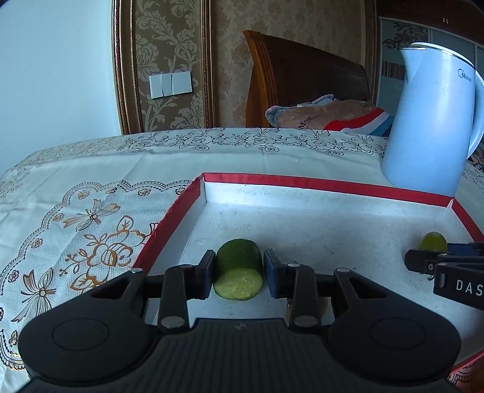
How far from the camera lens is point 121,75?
1.985ft

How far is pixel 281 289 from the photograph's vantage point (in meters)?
0.10

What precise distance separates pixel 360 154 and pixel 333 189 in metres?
0.23

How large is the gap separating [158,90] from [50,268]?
2.484 feet

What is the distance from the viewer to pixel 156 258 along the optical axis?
0.15 meters

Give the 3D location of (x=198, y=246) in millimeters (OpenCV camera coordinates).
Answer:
(-35, 39, 192)

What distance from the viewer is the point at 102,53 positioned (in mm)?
541

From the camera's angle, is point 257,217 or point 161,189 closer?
point 257,217

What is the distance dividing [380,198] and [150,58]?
32.44 inches

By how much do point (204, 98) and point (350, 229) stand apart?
86.4cm

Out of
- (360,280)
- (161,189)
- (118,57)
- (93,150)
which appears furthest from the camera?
(118,57)

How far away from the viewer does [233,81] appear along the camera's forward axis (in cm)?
99.8

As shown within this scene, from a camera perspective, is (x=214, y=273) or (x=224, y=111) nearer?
(x=214, y=273)

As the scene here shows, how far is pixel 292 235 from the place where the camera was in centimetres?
20.0

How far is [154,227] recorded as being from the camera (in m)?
0.22

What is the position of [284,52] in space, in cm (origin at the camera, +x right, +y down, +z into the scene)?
(25.0, -81.1, 103.0)

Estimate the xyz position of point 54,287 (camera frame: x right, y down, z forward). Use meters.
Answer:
(-0.164, 0.076, 0.140)

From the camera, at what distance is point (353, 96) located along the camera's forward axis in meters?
1.70

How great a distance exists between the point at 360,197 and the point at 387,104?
3.58 m

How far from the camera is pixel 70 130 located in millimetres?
625

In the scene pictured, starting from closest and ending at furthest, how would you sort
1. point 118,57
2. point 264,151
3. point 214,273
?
point 214,273 → point 264,151 → point 118,57

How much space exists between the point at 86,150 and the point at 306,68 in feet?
4.17

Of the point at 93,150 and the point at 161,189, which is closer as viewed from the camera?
the point at 161,189
